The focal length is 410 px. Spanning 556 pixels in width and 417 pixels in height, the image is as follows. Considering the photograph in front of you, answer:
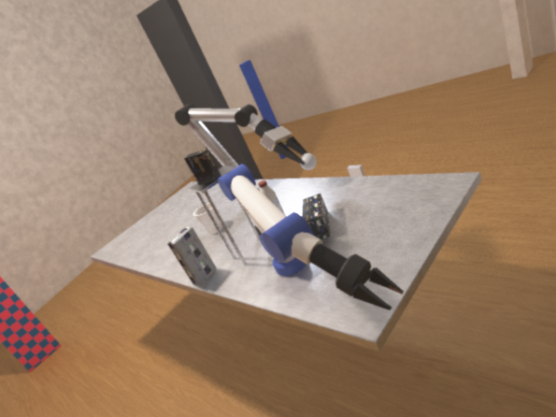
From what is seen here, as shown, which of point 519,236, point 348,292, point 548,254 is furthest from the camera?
point 519,236

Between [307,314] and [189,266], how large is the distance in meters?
0.460

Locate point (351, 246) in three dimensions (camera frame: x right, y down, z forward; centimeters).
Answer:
(21.1, 10.8, 117.4)

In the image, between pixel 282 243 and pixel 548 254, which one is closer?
pixel 282 243

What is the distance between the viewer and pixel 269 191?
1407 millimetres

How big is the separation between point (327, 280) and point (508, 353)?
2.547 feet

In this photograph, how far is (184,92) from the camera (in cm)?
273.7

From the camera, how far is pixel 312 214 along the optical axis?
4.149 feet

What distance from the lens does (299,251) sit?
846 mm

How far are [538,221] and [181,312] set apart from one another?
1.918 metres

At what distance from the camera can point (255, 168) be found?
2.837 meters

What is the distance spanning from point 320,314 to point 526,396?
0.773 meters

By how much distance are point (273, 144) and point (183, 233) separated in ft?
1.511

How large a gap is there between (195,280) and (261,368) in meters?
0.685

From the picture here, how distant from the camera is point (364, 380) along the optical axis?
1534mm

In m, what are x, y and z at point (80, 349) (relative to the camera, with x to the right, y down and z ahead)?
(-1.212, 0.864, 2.534)

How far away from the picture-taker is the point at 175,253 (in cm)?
128.9

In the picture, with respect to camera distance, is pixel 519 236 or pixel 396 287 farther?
pixel 519 236

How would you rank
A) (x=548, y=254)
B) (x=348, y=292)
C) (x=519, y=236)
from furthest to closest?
(x=519, y=236), (x=548, y=254), (x=348, y=292)

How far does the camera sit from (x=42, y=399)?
2251 mm

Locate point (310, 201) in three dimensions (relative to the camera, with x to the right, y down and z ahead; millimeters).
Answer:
(107, -23, 1346)

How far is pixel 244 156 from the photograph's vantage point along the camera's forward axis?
276.4cm
